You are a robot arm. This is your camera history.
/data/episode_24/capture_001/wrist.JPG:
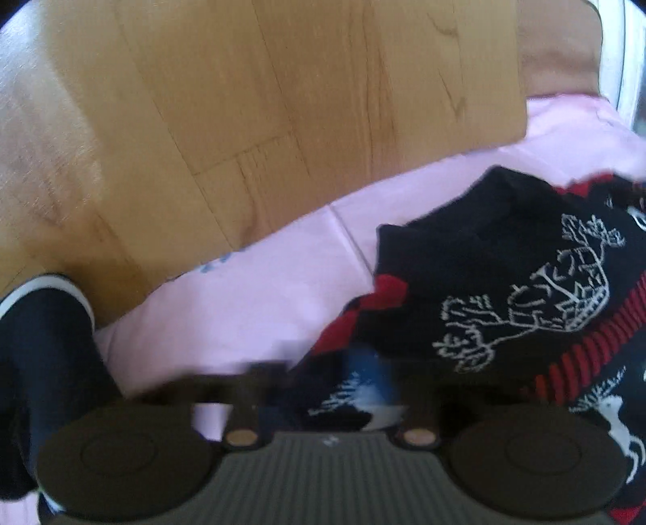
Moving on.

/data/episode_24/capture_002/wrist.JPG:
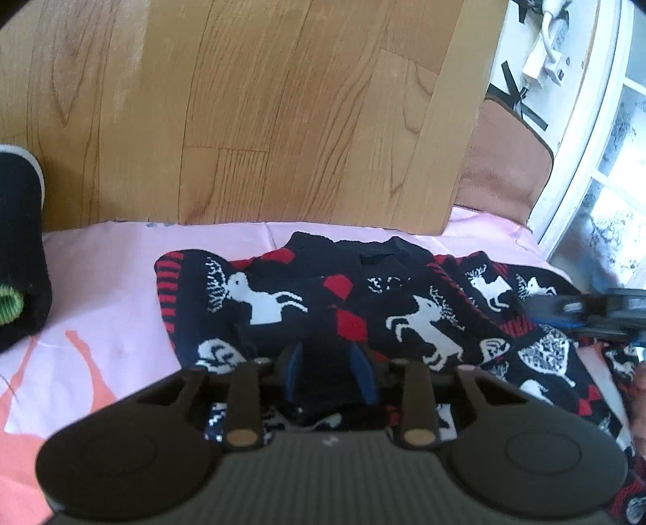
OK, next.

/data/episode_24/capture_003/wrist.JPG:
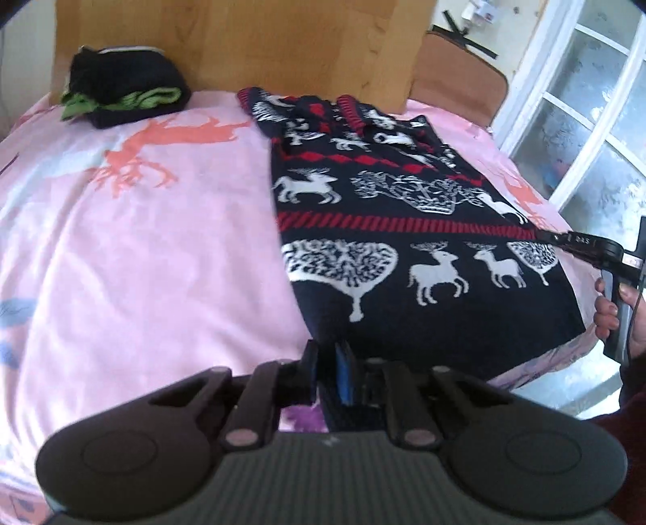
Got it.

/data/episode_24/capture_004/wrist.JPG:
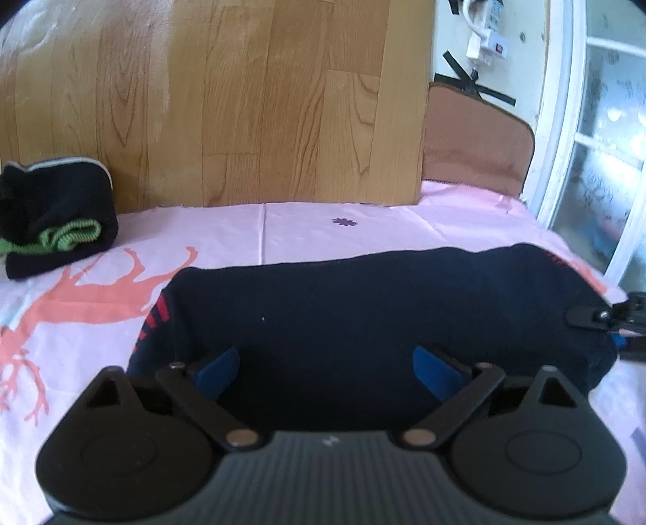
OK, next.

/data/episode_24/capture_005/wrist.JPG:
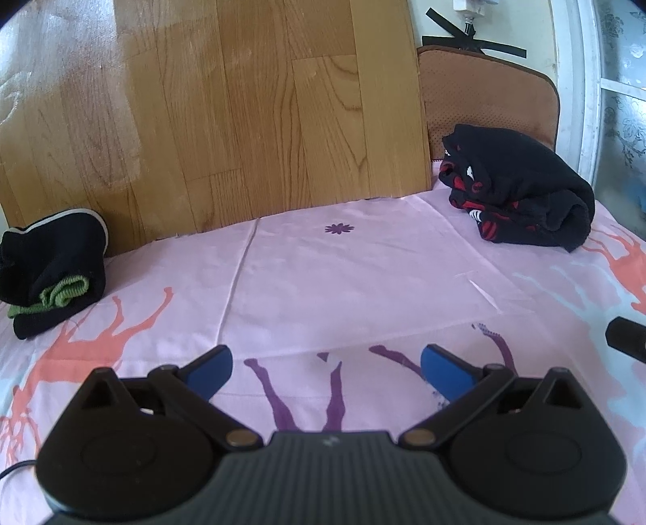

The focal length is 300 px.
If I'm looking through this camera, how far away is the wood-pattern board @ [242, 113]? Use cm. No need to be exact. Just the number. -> 37
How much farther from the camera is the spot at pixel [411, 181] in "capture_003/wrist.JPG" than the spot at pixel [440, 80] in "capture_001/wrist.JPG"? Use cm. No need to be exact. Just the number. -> 11
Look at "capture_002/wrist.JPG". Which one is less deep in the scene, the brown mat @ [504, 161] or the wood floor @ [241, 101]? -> wood floor
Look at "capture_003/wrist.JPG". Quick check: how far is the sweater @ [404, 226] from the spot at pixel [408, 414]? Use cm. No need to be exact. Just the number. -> 24
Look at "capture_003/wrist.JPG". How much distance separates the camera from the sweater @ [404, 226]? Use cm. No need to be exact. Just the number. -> 28
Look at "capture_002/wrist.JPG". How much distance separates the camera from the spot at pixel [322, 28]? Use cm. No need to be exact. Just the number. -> 22
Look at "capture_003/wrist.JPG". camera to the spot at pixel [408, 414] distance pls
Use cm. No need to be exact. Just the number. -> 7
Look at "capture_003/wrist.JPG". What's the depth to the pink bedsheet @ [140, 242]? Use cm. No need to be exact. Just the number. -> 20
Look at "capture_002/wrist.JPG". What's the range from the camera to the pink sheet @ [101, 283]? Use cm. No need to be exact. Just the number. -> 18
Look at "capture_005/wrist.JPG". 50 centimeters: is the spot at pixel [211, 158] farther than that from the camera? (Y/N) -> N
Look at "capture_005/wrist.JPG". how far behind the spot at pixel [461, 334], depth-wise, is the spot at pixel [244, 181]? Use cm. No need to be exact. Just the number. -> 22
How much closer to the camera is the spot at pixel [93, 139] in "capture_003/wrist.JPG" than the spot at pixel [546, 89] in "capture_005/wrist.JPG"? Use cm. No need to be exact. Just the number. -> 13
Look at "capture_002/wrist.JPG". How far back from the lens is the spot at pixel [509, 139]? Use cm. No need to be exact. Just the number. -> 41
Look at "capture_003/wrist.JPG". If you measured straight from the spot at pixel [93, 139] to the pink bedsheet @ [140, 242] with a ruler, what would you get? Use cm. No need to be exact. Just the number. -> 23
